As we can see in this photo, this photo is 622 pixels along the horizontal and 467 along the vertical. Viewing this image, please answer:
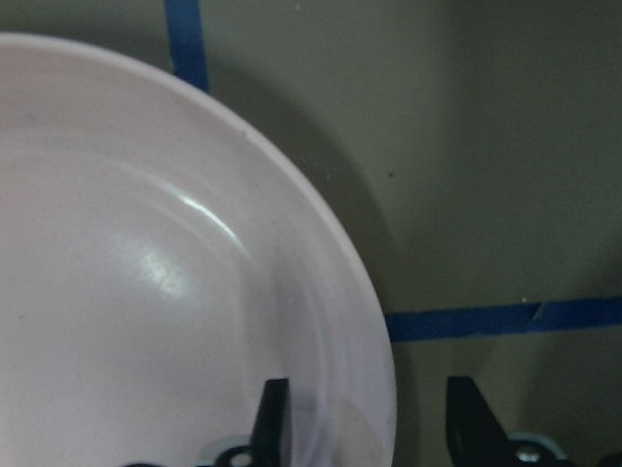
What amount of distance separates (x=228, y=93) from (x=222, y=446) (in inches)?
4.39

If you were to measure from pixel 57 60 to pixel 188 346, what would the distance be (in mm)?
94

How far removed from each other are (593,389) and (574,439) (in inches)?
0.81

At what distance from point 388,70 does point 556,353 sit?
10.8 cm

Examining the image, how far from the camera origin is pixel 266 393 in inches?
5.42

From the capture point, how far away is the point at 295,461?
176 mm

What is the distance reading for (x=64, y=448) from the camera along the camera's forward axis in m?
0.185

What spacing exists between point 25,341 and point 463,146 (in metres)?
0.154

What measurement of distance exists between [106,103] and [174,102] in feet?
0.069

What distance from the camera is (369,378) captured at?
0.160 m

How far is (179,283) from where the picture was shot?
17.0 cm

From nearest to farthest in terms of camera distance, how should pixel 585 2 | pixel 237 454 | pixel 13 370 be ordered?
pixel 237 454 → pixel 585 2 → pixel 13 370

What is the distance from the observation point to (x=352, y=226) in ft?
0.551

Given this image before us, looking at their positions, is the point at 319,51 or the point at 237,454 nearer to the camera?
the point at 237,454

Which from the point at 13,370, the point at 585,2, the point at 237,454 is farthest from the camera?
the point at 13,370

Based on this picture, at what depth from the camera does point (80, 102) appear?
0.153 metres

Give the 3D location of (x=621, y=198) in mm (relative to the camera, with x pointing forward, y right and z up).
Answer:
(159, 97, 11)

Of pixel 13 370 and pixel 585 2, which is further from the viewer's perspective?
pixel 13 370

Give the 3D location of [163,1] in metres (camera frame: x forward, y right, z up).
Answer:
(0.152, -0.043, 0.067)

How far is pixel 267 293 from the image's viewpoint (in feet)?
0.552

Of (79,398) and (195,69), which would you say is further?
(79,398)

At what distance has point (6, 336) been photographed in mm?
176

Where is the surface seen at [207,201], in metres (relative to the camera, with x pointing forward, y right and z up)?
(0.164, -0.032, 0.010)
